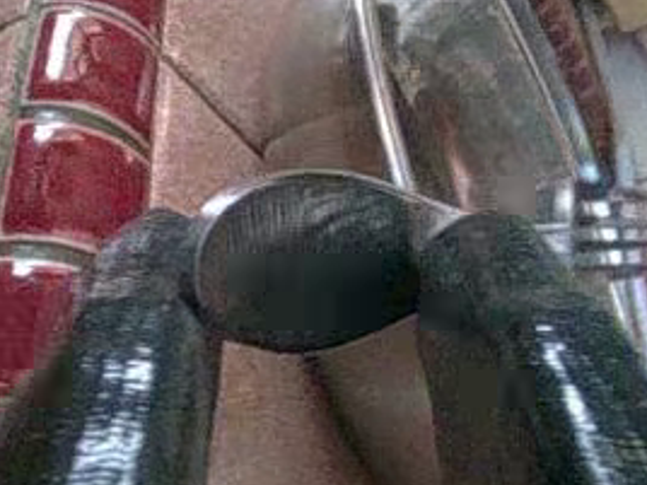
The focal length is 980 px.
What's the depth to the fork located at (590, 232)? (in cm) A rough figure will do. Reply in plain English.
Answer: From the lens, the fork located at (590, 232) is about 28 cm away.
Depth to the spot at pixel (628, 387), please. (in cm) A rough figure will do. Reply in plain English.
Answer: Measured from the camera, the spot at pixel (628, 387) is 7 cm away.
Say how far the fork located at (590, 232) is from the spot at pixel (278, 418). (in cm) A rough figure will do. Reply in plain English.
Answer: The Euclidean distance from the fork located at (590, 232) to the spot at pixel (278, 418) measures 15 cm.
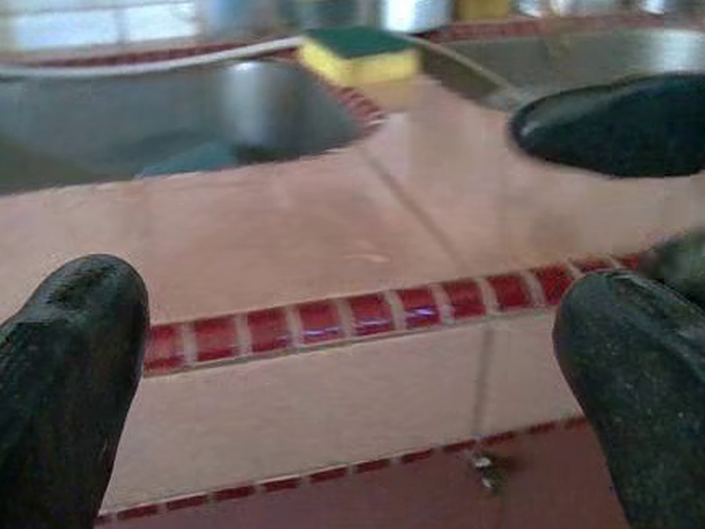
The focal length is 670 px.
What's the depth to the spot at pixel (305, 72)? (in cm) A rough figure will do. Reply in plain English.
Answer: From the lens, the spot at pixel (305, 72) is about 59 cm away.
Depth to the spot at pixel (656, 314), please. (in cm) A rough figure will do. Reply in plain English.
Answer: Measured from the camera, the spot at pixel (656, 314) is 9 cm away.
Say how far the spot at pixel (419, 464) is from the sponge located at (357, 56). (in cm) A rough figure will do. Reply in plain English.
Answer: The Euclidean distance from the spot at pixel (419, 464) to the sponge located at (357, 56) measures 34 cm.
